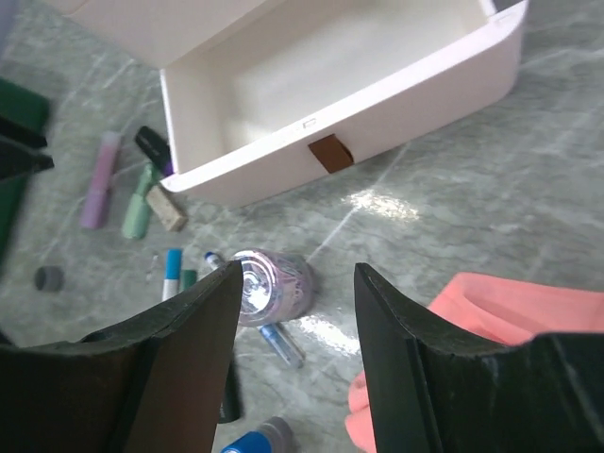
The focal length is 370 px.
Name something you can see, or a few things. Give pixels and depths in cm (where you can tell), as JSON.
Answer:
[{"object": "pulled-out bottom drawer", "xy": [377, 104], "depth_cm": 22.7}, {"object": "clear tape roll", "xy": [274, 283]}]

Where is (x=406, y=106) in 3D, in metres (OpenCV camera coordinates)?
(0.062, -0.076, 0.237)

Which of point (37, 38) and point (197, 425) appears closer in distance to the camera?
point (197, 425)

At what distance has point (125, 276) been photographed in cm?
41.3

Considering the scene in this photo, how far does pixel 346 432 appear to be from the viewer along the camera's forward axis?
0.282 m

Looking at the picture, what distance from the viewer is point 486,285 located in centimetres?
24.9

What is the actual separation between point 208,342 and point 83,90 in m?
0.528

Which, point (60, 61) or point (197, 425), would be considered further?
point (60, 61)

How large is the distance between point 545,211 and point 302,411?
0.770ft

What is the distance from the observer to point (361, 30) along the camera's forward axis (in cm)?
31.4

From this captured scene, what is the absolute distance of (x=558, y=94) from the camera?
249 millimetres

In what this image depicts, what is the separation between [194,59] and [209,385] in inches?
13.34

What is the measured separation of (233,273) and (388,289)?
0.183ft

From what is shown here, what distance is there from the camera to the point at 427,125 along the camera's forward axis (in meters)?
0.273

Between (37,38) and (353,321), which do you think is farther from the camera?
(37,38)

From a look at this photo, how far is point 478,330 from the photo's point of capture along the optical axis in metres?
0.243

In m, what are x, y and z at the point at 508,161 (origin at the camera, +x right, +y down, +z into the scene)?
(0.139, -0.044, 0.257)

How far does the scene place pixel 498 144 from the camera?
0.261 meters
